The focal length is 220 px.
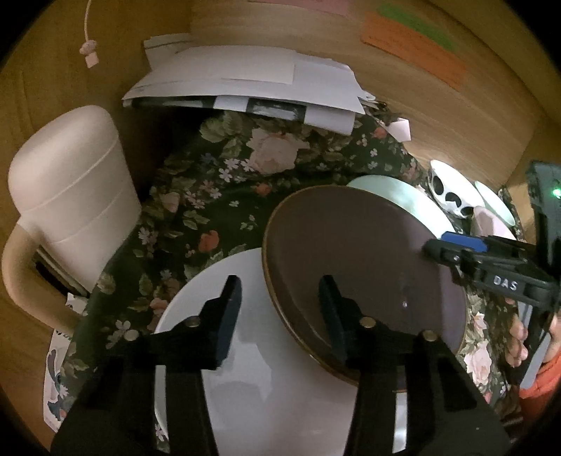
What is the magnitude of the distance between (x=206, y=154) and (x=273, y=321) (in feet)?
0.528

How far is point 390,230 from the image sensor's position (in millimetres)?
184

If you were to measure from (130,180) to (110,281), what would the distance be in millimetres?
64

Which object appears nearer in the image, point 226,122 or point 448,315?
point 448,315

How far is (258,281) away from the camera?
0.505 ft

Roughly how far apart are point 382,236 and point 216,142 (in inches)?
6.89

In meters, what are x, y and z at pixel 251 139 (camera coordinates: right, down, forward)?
(-0.027, -0.082, 0.189)

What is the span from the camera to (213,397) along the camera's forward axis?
0.101 m

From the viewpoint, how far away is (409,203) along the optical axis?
0.886ft

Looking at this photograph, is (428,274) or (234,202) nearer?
(428,274)

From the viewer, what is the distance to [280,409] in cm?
10.2

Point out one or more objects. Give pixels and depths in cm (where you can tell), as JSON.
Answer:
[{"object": "white plate", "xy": [252, 351], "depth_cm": 12.9}, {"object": "mint plate", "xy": [396, 196], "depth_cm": 27.3}, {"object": "cream mug", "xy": [67, 196]}, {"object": "cow-spotted bowl", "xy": [452, 189], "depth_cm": 26.5}, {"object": "floral cloth", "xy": [217, 196], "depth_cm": 22.4}]

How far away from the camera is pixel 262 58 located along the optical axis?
0.165 metres

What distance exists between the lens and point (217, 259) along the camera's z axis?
0.175 m

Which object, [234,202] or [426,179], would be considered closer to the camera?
[234,202]

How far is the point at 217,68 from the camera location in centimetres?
14.9

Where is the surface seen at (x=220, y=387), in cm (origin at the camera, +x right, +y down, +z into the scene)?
(-3.9, 10.5, 10.7)

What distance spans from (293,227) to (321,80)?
131 mm
